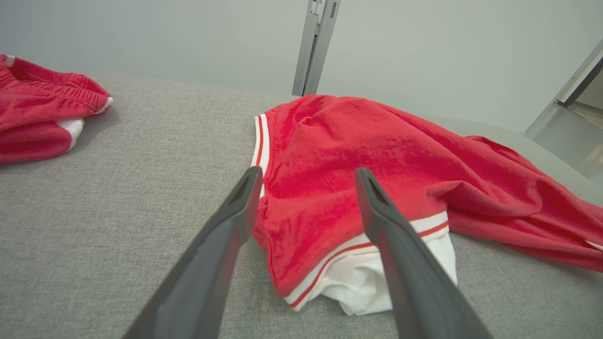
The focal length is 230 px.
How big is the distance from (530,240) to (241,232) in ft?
0.87

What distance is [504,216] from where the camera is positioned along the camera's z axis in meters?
0.21

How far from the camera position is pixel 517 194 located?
0.760 ft

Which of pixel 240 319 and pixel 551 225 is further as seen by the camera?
pixel 551 225

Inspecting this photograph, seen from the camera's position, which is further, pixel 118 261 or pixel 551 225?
pixel 551 225

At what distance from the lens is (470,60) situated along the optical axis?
0.73 m

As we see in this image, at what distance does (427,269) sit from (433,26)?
0.79 meters

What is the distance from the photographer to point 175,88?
329 mm

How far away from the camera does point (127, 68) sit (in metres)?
0.59

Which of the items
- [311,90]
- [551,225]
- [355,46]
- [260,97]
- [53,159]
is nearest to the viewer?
[53,159]

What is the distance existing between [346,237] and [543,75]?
3.701 ft

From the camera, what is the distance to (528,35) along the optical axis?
70.6 centimetres

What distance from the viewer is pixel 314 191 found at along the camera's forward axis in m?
0.19

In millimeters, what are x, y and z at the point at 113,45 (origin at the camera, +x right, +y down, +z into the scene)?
(-486, -285, 557)

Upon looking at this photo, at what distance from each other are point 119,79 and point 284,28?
0.41 meters

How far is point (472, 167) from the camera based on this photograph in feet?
0.77

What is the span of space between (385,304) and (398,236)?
0.11 meters

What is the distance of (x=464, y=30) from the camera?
2.200 feet

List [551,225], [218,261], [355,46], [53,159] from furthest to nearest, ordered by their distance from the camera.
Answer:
[355,46], [551,225], [53,159], [218,261]

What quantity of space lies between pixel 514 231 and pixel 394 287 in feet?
0.73

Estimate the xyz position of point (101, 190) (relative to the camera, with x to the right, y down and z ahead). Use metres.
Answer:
(-0.157, 0.025, 0.170)

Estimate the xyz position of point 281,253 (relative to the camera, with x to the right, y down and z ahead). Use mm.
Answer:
(-15, 59, 142)

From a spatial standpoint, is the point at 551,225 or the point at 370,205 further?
the point at 551,225
